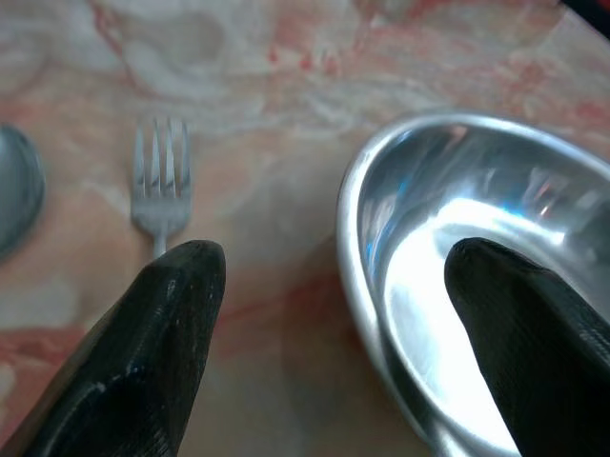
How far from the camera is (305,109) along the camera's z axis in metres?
0.224

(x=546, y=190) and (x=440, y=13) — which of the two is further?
(x=440, y=13)

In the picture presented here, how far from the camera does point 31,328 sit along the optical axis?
0.388ft

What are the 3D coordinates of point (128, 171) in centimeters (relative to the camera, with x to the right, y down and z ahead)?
(-7.6, -2.4, 16.1)

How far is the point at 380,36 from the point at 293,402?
0.292 metres

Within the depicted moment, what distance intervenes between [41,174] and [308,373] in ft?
0.416

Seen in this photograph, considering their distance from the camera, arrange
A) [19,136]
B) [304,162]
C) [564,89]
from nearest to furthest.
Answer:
[19,136]
[304,162]
[564,89]

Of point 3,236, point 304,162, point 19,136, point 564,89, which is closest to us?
point 3,236

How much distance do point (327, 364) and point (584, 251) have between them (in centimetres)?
14.1

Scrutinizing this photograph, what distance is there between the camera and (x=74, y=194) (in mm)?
149

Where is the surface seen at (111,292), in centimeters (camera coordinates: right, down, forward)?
(-6.7, 2.2, 13.1)

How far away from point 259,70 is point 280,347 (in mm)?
173

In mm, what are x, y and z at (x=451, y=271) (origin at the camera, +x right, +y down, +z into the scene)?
(37, 11, 100)

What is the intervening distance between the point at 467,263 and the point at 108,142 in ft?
0.507

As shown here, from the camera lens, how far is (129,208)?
151 mm

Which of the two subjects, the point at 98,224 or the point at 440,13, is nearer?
the point at 98,224

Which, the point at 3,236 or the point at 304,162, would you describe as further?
the point at 304,162

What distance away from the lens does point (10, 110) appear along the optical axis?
6.58 inches

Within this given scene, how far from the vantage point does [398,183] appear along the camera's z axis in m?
0.164

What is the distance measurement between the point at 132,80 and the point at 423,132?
15.0cm

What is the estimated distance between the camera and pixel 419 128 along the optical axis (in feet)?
0.513

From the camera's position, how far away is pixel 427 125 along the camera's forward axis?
15.7cm

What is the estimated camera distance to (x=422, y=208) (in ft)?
0.581
